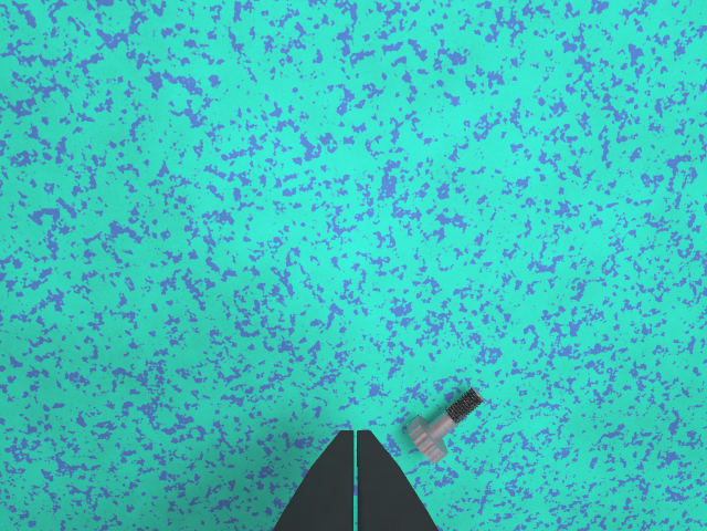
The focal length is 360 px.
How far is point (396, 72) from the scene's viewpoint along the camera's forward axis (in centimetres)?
13.6

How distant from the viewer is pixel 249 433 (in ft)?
0.527

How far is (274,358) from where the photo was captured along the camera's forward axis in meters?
0.155

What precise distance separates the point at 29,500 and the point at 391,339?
0.180 meters

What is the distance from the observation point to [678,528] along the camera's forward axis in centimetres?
18.2

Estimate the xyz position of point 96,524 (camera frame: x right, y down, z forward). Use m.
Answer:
(-0.119, 0.120, 0.166)

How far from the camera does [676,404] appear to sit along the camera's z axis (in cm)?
16.9

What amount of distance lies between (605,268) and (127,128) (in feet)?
0.665

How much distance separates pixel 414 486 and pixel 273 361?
91mm

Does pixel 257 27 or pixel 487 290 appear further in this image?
pixel 487 290

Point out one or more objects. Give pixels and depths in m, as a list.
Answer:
- bolt [442,426]: 0.150 m

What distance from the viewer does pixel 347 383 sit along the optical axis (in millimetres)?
158

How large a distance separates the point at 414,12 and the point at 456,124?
0.043 m

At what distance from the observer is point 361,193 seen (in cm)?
14.3

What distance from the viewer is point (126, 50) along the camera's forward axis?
13.0 centimetres

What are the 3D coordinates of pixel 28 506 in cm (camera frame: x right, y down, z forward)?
(-14.8, 10.9, 16.2)

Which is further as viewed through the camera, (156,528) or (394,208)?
(156,528)
